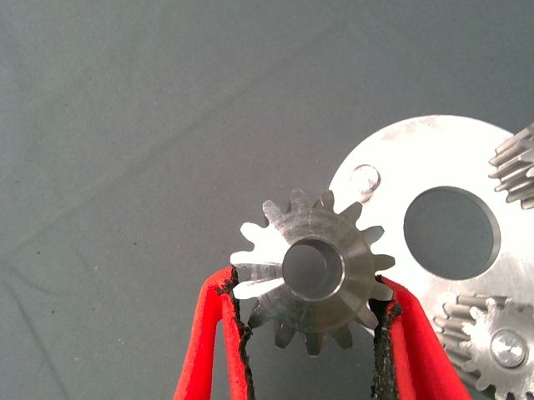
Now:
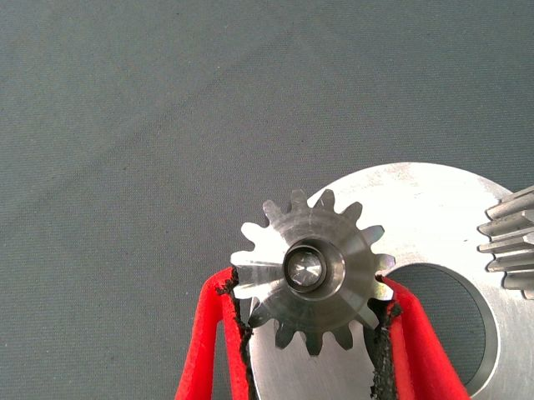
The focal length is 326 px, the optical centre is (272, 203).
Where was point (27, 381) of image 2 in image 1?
[166, 264]
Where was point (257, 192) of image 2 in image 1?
[322, 139]
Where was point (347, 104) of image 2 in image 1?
[389, 74]
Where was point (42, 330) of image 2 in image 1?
[173, 232]
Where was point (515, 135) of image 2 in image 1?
[523, 96]
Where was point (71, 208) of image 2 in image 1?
[187, 150]
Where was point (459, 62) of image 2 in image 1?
[479, 40]
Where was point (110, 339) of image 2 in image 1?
[220, 238]
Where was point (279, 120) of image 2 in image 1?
[338, 87]
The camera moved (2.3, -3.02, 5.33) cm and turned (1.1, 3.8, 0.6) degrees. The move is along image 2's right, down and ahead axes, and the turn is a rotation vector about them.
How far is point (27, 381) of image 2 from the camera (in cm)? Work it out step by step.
In image 1: (166, 264)
Lens distortion: small
Corrected for the turn = (166, 264) rotated by (-1.1, -3.8, -0.6) degrees = (142, 273)
Parallax in x = 142 - 27 = 115 px
Pixels from centre = 142 - 272 = -130 px
Depth = (focal length × move right - pixels from centre × move ahead) / parallax = (326 × 2.3 - (-130) × 5.33) / 115 = (749.8 - (-692.9)) / 115 = 1442.7 / 115 = 12.5 cm
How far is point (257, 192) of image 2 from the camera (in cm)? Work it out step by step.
In image 1: (322, 139)
Lens distortion: small
Corrected for the turn = (322, 139) rotated by (-1.1, -3.8, -0.6) degrees = (299, 146)
Parallax in y = 146 - 192 = -46 px
Pixels from centre = 146 - 203 = -57 px
Depth = (focal length × move down - pixels from centre × move ahead) / parallax = (326 × (-3.02) - (-57) × 5.33) / (-46) = (-984.52 - (-303.81)) / (-46) = -680.71 / (-46) = 14.8 cm
